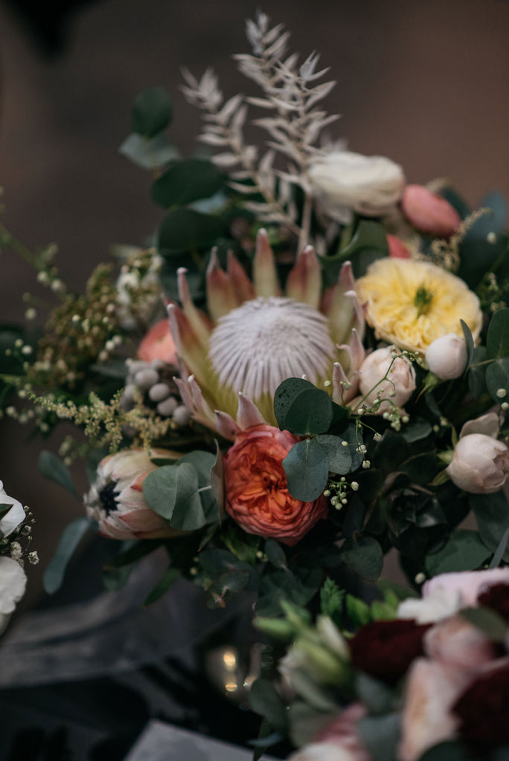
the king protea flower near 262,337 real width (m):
0.133
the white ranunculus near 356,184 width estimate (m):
0.070
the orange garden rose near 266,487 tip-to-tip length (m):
0.076
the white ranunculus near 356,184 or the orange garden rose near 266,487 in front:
orange garden rose
